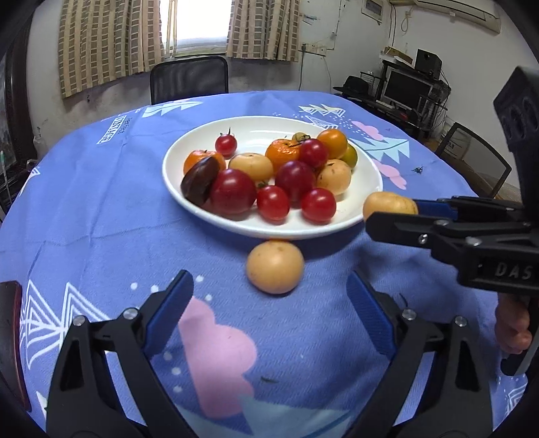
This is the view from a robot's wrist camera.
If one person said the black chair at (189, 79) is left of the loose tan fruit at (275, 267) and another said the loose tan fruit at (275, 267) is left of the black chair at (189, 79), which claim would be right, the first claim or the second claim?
The first claim
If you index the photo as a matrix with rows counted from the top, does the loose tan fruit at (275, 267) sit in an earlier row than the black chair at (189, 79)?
No
